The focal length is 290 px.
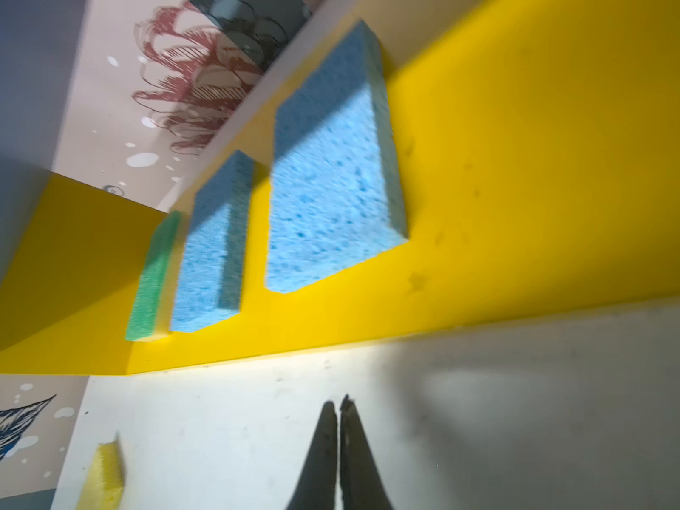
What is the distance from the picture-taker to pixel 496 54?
103mm

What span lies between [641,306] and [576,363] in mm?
20

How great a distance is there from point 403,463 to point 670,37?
136 millimetres

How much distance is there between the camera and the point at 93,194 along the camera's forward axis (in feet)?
1.118

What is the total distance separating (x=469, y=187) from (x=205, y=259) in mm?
177

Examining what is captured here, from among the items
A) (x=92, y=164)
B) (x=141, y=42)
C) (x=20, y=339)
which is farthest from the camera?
(x=92, y=164)

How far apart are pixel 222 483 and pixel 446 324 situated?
0.546 ft

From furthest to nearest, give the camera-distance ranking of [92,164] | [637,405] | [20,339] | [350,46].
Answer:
[92,164]
[20,339]
[350,46]
[637,405]

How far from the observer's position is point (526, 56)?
95mm

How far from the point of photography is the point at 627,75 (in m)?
0.075

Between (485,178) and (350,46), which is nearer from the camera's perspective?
(485,178)

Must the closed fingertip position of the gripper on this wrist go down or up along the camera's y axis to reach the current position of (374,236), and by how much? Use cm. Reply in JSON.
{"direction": "up", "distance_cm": 5.5}

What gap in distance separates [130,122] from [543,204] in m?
0.526

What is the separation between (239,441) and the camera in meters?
0.168

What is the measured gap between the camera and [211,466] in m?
0.181

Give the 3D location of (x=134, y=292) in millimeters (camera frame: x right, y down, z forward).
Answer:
(-253, 43, 352)

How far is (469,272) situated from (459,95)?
65 mm

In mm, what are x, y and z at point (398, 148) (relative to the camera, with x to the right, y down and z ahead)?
(25, -43, 124)

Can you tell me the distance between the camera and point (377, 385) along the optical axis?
0.380ft

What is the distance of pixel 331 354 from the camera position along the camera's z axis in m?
0.137

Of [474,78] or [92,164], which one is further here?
[92,164]

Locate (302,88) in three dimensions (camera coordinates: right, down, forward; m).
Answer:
(-0.023, -0.095, 0.173)

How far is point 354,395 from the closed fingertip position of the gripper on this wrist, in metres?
0.029

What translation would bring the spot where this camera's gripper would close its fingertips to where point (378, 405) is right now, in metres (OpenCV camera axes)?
(0.017, 0.006, 0.018)

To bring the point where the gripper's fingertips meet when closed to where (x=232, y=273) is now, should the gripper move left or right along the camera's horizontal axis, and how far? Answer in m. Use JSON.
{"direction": "left", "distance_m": 0.068}

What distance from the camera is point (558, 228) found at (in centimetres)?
7.7
